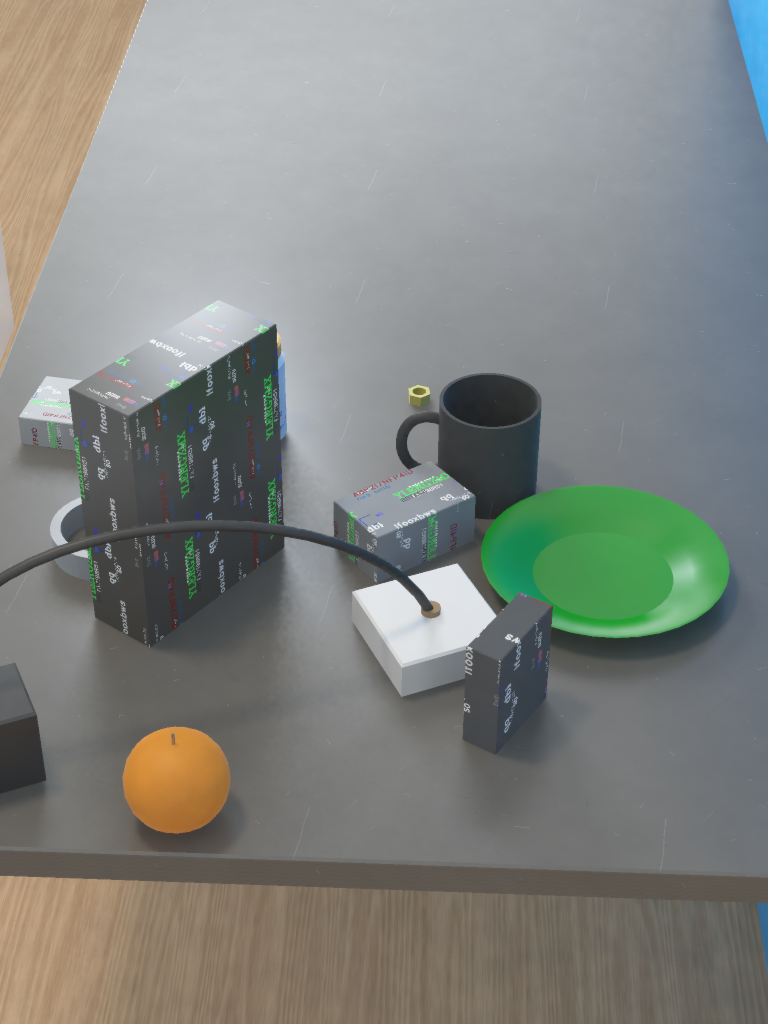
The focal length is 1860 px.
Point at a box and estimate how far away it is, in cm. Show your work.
Location: (406, 518)
Endpoints: (389, 478), (423, 562)
Span in pixels = √((423 − 389)² + (562 − 478)²) = 91 px
Physical span ≈ 7.7 cm
Depth = focal length × physical span ÷ span in pixels = 1860 × 7.7 ÷ 91 = 157.4 cm
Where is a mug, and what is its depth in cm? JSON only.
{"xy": [482, 450], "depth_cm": 156.1}
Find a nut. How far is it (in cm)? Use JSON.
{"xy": [419, 395], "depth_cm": 174.1}
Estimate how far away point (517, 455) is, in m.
1.570
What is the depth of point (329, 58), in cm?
239.7
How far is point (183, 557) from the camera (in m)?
1.456
